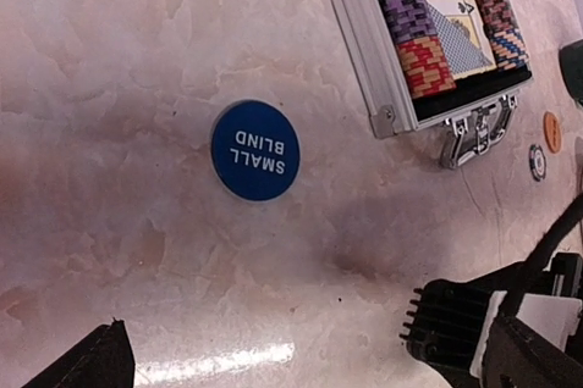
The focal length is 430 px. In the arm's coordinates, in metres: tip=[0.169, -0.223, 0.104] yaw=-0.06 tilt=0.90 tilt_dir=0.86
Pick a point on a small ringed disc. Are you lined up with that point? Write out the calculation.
Small ringed disc: pixel (537, 166)
Going straight down, the gripper lands at: (166, 297)
Gap right in the picture ~ 0.379 m
Gap up in the picture ~ 0.082 m
Picture right, in the arm's axes = (cos(yaw), sin(yaw)) = (cos(-0.06), sin(-0.06)) = (0.998, -0.060)
Picture up, in the arm's axes = (-sin(yaw), cos(yaw)) = (0.060, 0.998)
Move = gap right * picture right + gap up * picture up = 0.379 * (0.998, -0.060) + 0.082 * (0.060, 0.998) = (0.383, 0.059) m
Goal = tip + move = (0.169, -0.223) + (0.383, 0.059) = (0.552, -0.164) m
Length of the move = sqrt(0.383**2 + 0.059**2) = 0.388 m
Lined up (within 0.02 m)? 0.388 >= 0.02, so no
